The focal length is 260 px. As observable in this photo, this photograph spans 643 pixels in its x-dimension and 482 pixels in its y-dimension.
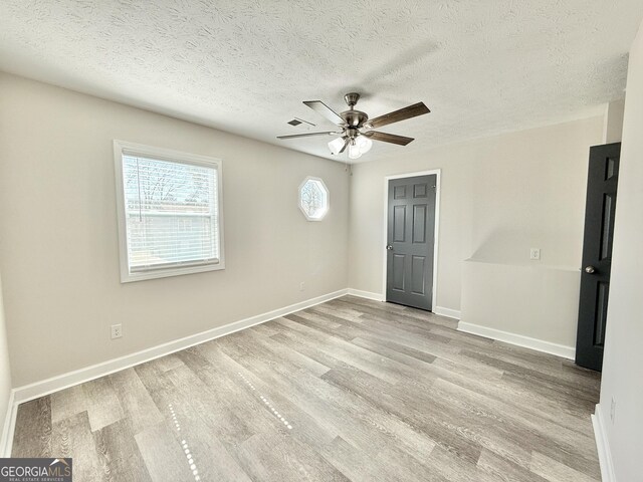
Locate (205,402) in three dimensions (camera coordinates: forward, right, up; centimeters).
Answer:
(202, -88, -123)

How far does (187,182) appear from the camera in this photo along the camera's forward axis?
2.84 meters

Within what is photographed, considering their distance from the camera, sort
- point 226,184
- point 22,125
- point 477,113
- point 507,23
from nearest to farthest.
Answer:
point 507,23, point 22,125, point 477,113, point 226,184

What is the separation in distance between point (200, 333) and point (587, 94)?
4.36 metres

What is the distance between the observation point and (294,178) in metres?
3.95

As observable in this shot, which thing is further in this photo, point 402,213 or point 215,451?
point 402,213

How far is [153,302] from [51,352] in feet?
2.52

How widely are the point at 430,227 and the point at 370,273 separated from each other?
135 centimetres

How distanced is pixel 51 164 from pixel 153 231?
2.85 feet

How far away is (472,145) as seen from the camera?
3.48 meters

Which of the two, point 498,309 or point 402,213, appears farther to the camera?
point 402,213

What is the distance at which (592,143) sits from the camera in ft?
8.91

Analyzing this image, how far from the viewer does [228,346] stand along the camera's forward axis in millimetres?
2910

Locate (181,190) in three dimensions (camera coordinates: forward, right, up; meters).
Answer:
(2.80, -1.48, 0.54)

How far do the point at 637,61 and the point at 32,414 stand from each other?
4.40 meters

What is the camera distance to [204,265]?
301 cm

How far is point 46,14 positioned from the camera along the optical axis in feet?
4.48

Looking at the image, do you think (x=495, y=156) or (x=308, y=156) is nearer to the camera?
(x=495, y=156)

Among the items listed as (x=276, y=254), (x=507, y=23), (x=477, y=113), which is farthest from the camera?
(x=276, y=254)

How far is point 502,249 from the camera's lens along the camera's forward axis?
3281 millimetres

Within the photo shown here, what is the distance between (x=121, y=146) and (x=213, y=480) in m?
2.63

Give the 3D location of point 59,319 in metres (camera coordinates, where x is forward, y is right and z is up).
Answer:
(2.16, -2.14, -0.64)

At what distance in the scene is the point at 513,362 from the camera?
8.46ft
